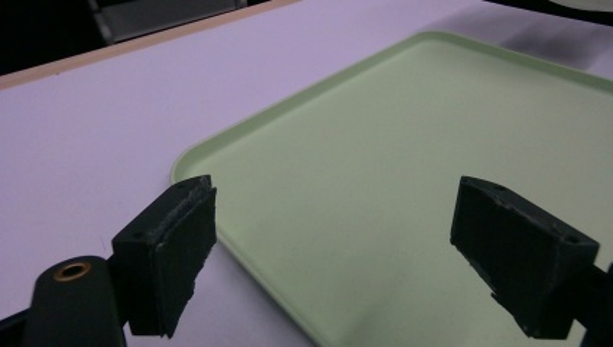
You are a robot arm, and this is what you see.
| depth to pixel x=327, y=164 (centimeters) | 24 |
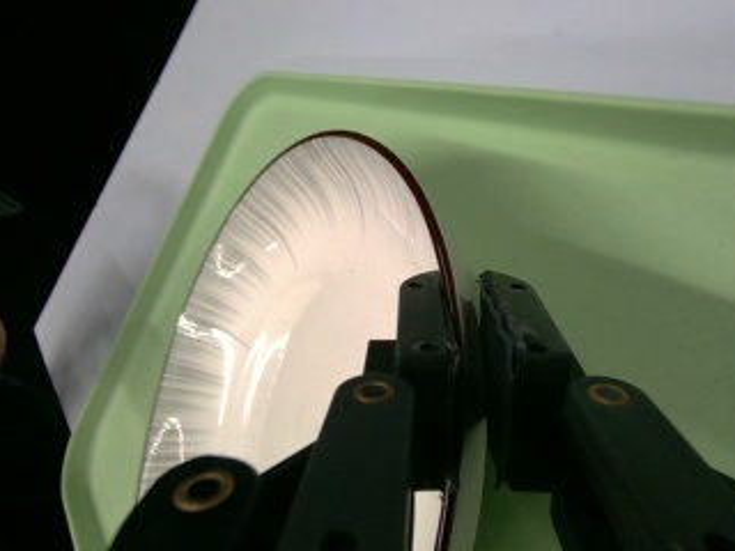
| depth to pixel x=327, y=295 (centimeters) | 19 |
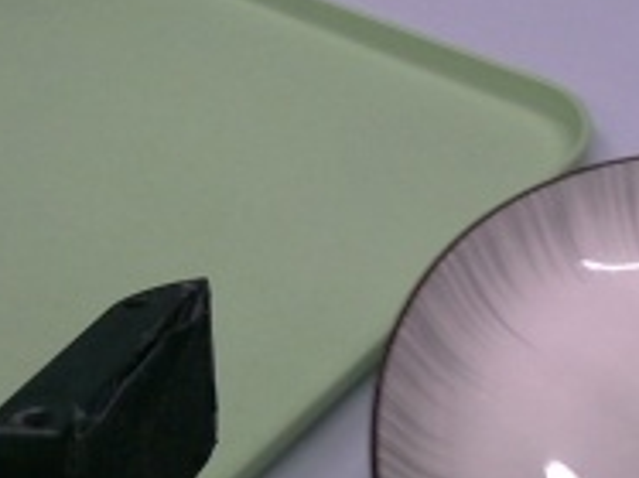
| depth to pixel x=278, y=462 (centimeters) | 19 |
